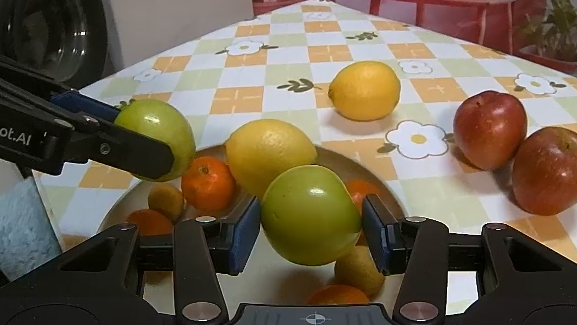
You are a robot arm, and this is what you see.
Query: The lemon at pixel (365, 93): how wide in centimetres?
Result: 6.4
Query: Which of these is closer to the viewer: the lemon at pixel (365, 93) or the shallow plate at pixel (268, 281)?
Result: shallow plate
